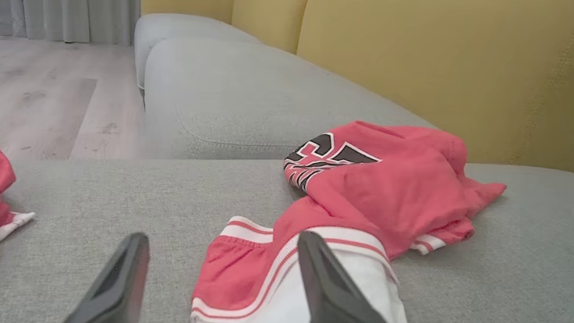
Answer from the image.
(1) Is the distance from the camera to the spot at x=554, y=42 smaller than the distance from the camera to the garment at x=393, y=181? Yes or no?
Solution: no
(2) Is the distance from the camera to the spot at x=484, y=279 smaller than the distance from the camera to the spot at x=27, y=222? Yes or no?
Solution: no
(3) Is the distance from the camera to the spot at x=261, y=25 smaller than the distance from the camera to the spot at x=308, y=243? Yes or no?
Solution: no
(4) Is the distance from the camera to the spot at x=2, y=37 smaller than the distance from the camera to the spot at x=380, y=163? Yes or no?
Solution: no
